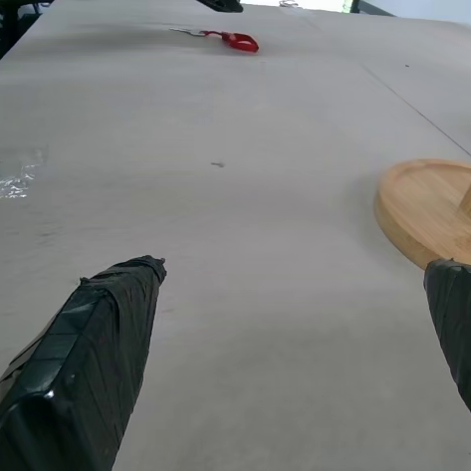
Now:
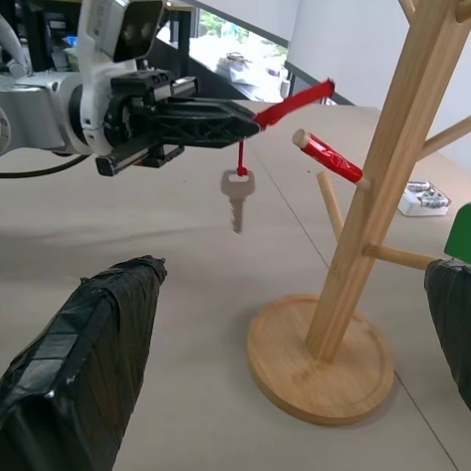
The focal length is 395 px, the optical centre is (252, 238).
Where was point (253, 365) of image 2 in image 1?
[395, 224]
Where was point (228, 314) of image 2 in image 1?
[343, 178]
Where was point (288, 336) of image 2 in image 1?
[434, 198]
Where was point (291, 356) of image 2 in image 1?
[445, 219]
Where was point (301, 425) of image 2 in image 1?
out of view
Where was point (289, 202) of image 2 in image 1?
[392, 92]
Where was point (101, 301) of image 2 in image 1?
on the gripper
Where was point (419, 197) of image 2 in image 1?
out of view
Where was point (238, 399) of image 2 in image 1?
[378, 263]
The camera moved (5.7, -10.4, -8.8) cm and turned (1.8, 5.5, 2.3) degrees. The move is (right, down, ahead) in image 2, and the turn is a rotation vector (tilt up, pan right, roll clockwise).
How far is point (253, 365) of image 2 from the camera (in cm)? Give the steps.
Same point in image 1: (395, 224)
Lens distortion: small
Without the rotation = (395, 224) rotated by (-1.8, -5.5, -2.3) degrees = (353, 232)
Shift in y = 232 - 365 = -133 px
Pixels from centre = 232 - 238 = -6 px
Depth = (focal length * move down - pixels from centre * move ahead) / shift = (395 * (-10.4) - (-6) * (-8.8)) / (-133) = (-4108 - 52.8) / (-133) = -4160.8 / (-133) = 31.3 cm
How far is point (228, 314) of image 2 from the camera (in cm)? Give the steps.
Same point in image 1: (343, 178)
Lens distortion: small
Without the rotation = (343, 178) rotated by (-1.8, -5.5, -2.3) degrees = (301, 189)
Shift in y = 189 - 314 = -125 px
Pixels from centre = 189 - 238 = -49 px
Depth = (focal length * move down - pixels from centre * move ahead) / shift = (395 * (-10.4) - (-49) * (-8.8)) / (-125) = (-4108 - 431.2) / (-125) = -4539.2 / (-125) = 36.3 cm
